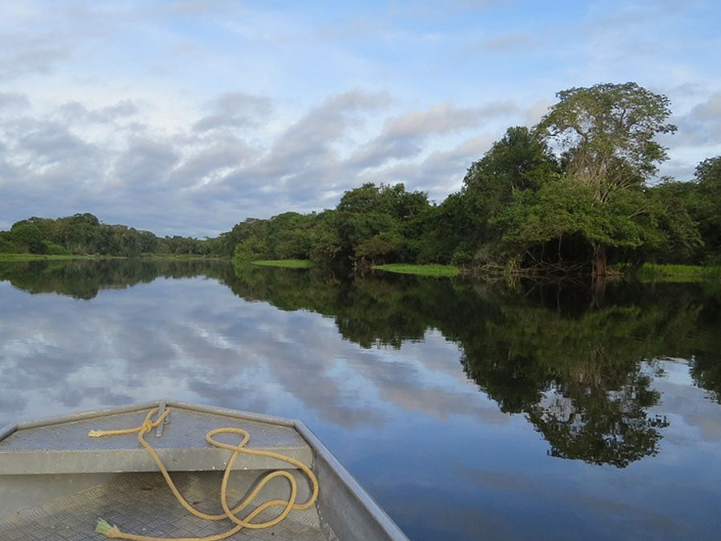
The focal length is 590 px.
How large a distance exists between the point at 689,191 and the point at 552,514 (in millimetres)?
36507

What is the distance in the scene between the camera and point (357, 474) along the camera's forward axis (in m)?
4.61

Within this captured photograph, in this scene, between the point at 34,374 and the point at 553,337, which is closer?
the point at 34,374

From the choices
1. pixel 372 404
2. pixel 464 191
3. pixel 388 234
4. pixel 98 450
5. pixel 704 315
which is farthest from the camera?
pixel 388 234

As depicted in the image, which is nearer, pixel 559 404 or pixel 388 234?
pixel 559 404

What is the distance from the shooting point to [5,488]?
3.22 meters

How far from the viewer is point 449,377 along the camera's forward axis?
8.07 m

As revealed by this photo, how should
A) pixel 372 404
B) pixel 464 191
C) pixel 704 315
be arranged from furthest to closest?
pixel 464 191 > pixel 704 315 > pixel 372 404

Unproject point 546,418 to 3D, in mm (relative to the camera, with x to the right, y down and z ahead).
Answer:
(1931, 1539, 6179)

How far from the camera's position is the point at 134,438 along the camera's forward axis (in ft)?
11.4

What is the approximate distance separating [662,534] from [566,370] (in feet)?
16.0

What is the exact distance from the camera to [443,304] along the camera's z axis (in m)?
18.5

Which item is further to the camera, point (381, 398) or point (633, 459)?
point (381, 398)

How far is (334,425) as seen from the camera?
5.85 meters

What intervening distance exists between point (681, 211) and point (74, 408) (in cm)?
3253

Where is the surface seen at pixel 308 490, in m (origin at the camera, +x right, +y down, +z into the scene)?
(-0.30, 1.27, 3.39)

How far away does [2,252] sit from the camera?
73.5 m

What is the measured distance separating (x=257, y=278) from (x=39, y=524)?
1247 inches

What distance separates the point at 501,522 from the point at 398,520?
2.19 feet

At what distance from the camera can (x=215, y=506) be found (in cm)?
341

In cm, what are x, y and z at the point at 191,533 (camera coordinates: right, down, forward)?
(-90, 140, 310)

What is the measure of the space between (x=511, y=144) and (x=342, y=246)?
924 inches

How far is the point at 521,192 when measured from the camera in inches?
1289
